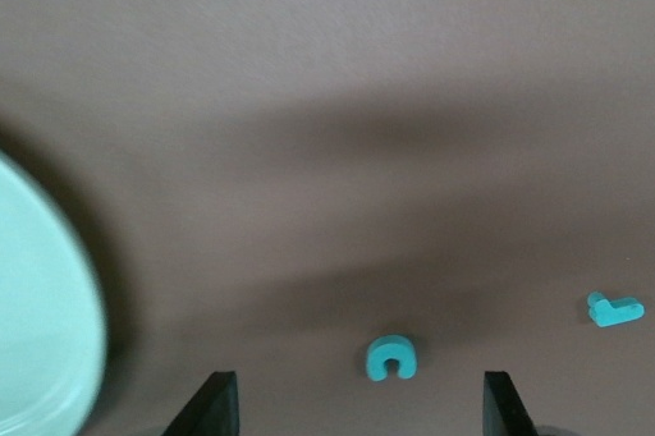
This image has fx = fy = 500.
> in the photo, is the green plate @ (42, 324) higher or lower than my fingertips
Higher.
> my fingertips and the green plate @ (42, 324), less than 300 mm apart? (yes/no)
Yes.
